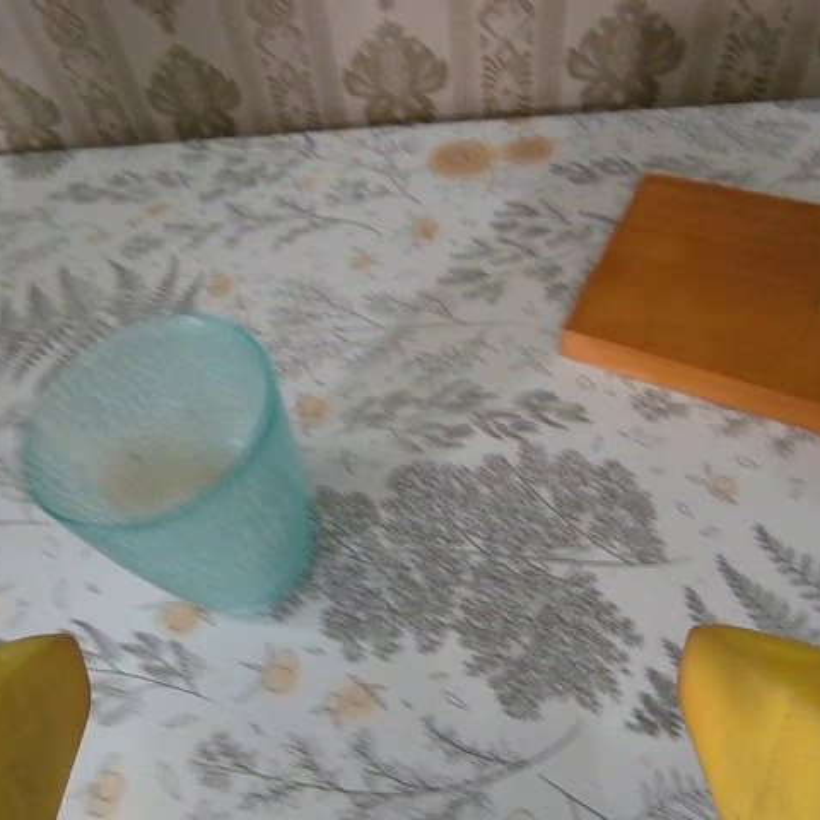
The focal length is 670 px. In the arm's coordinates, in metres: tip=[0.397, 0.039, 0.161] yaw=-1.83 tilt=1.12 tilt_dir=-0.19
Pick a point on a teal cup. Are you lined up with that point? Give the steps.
Teal cup: pixel (166, 470)
Where the gripper would land if it went straight down: (454, 815)
Gap right in the image ≈ -0.094 m
Gap up in the image ≈ 0.109 m
Image right, in the arm's axes = (cos(yaw), sin(yaw)) = (cos(-1.83), sin(-1.83)) = (-0.256, -0.967)
Image up, in the arm's axes = (-sin(yaw), cos(yaw)) = (0.967, -0.256)
Move = gap right × image right + gap up × image up = -0.094 × (-0.256, -0.967) + 0.109 × (0.967, -0.256) = (0.129, 0.063) m
Target = tip + move = (0.397, 0.039) + (0.129, 0.063) = (0.526, 0.102) m
Length of the move = √(0.129² + 0.063²) = 0.144 m
Lined up (within 0.02 m)? 0.144 ≥ 0.02, so no
